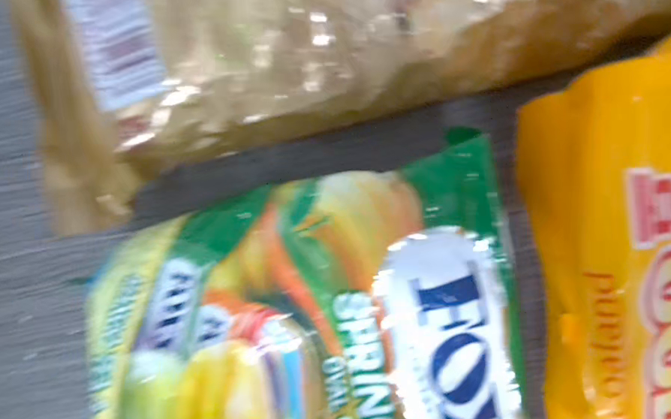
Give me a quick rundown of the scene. Three shiny packets lie close together on a dark grey surface. A gold one runs along the top, a green one with colourful fruit-like artwork sits at the bottom centre, and a yellow-orange one is cut off at the right edge. The image is a bit blurry.
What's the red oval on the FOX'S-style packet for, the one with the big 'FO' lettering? The oval is white, not red; looks like a brand logo.
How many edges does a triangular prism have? Nine
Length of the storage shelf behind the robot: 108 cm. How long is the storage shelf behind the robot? The storage shelf is 108 cm long.
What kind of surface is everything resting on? A dark grey, faintly streaked surface
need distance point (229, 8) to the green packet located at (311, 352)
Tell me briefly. distance from point (229, 8) to the green packet located at (311, 352) is roughly 9.6 cm
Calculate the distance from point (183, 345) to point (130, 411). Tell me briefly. Point (183, 345) and point (130, 411) sit about 2.3 cm from each other.
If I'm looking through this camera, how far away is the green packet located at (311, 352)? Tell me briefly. The green packet located at (311, 352) has a depth from the camera of 15.1 cm.
